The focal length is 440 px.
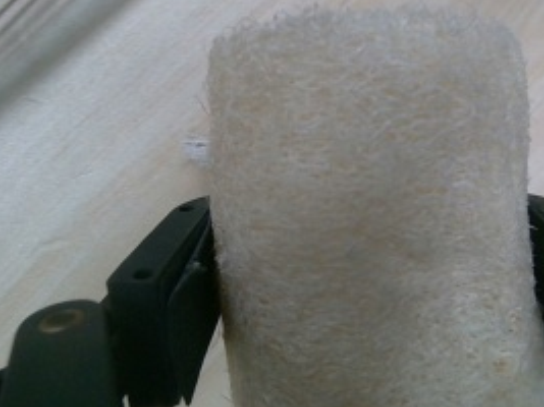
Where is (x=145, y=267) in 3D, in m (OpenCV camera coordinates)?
(-0.019, 0.010, 0.072)

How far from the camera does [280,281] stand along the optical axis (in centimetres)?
7.1

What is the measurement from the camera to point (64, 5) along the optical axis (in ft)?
0.442

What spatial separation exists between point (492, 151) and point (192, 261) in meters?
0.053

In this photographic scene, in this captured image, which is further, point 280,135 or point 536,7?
point 536,7

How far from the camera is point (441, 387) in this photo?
0.219ft

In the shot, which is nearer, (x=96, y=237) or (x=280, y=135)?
(x=280, y=135)

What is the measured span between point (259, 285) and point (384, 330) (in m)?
0.021

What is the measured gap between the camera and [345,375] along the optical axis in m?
0.069

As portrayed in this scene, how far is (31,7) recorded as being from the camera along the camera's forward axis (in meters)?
0.133

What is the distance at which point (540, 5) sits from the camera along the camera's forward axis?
6.42 inches

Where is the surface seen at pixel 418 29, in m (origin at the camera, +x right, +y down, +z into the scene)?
(0.022, -0.026, 0.062)

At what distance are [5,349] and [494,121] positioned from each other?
15.5 cm

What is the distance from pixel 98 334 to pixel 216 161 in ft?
0.103

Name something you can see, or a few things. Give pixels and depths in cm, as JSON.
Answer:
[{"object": "pale loofah roll", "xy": [369, 235], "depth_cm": 6.6}]

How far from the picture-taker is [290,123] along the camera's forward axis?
2.64 inches

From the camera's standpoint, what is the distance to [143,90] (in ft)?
0.468
